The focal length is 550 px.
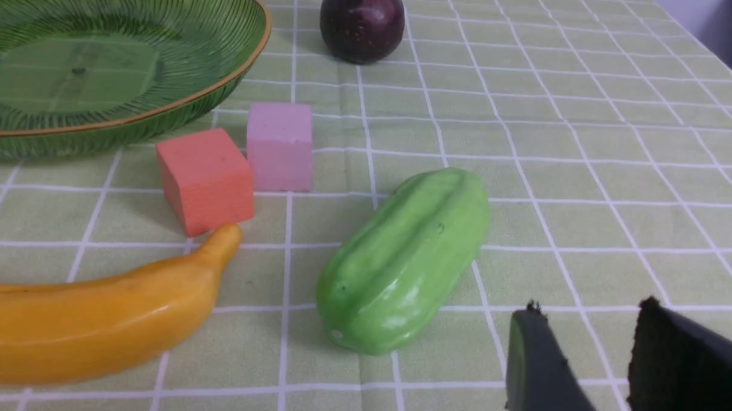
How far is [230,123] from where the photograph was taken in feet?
1.183

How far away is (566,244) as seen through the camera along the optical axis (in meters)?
0.306

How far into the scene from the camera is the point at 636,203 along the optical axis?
1.111 feet

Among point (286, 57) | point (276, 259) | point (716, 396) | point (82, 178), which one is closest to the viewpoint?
point (716, 396)

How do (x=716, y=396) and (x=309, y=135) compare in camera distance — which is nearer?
(x=716, y=396)

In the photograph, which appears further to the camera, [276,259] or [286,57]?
[286,57]

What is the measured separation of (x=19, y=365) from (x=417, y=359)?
0.508ft

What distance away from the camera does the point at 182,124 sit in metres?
0.330

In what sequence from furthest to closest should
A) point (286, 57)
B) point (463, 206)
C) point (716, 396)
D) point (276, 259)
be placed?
1. point (286, 57)
2. point (276, 259)
3. point (463, 206)
4. point (716, 396)

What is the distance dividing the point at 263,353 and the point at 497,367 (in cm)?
10.4

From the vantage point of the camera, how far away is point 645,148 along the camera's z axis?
0.383 metres

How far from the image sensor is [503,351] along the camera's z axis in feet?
0.823

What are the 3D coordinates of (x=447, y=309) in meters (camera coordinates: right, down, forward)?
(0.039, 0.051, 0.265)

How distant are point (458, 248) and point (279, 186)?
0.392 ft

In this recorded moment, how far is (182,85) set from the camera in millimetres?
381

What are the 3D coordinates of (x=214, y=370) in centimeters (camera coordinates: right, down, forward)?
(-6.3, 6.9, 23.0)

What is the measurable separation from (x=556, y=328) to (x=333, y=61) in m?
0.265

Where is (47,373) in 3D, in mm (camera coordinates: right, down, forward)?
(-118, 62, 206)

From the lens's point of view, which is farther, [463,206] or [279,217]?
[279,217]

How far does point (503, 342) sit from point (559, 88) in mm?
252

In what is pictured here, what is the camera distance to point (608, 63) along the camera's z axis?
472 mm

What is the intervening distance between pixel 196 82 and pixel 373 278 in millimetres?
231

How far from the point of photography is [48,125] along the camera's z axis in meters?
0.336
